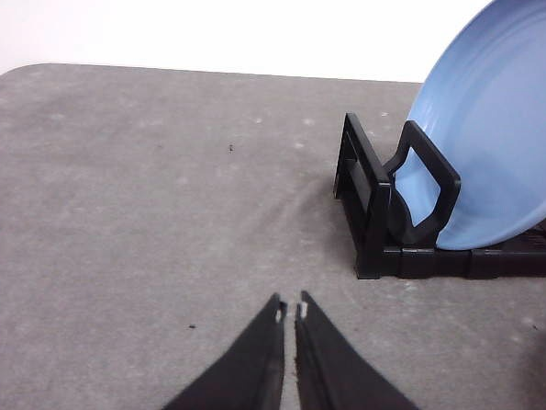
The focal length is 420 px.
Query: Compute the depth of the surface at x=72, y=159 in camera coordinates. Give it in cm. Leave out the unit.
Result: 42.4
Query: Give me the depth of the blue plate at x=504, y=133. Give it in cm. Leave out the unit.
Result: 30.0
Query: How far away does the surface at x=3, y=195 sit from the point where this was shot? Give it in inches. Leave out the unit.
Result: 14.5
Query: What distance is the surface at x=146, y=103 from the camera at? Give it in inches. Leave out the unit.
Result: 22.3
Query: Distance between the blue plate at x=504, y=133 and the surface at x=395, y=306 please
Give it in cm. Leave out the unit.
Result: 15.0
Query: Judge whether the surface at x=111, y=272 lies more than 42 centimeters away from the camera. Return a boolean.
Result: false
